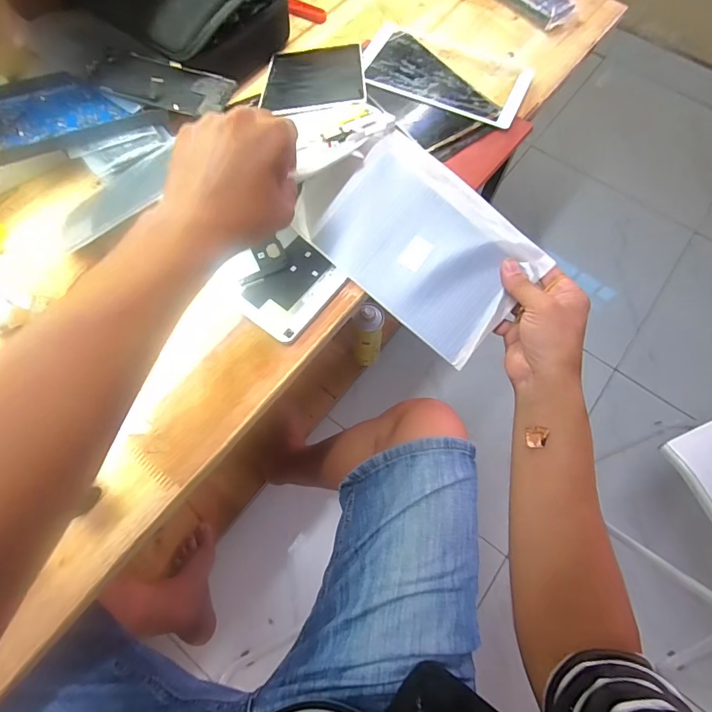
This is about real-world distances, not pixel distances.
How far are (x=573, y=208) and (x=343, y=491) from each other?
1226 millimetres

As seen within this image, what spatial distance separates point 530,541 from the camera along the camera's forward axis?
34.2 centimetres

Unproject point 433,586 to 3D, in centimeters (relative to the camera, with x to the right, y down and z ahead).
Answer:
(8.4, 25.0, 43.8)

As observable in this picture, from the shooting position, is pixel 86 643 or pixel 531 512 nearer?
pixel 531 512

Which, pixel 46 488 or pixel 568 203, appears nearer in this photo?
pixel 46 488

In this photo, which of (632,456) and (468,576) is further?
(632,456)

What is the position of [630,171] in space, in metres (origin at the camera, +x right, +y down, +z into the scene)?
(0.810, -0.545, 1.194)

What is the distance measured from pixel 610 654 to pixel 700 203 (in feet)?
4.640

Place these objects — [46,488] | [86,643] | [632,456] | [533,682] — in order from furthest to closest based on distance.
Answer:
1. [632,456]
2. [86,643]
3. [533,682]
4. [46,488]

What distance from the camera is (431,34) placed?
0.529 metres

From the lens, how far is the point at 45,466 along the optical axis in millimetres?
192

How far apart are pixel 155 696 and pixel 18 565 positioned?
35.0cm

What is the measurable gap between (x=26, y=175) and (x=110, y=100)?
0.127 metres

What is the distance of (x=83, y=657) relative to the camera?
15.28 inches

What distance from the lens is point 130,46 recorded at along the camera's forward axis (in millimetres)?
453

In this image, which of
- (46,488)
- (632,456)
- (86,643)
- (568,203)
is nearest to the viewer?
(46,488)

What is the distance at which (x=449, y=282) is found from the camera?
1.261 ft

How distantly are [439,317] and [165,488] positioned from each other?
285 mm

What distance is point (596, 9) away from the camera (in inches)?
21.21

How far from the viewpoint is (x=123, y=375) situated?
0.228 meters

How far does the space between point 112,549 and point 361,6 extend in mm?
693

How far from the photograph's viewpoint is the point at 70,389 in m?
0.203

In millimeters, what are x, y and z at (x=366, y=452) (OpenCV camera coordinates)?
(15, 139, 581)
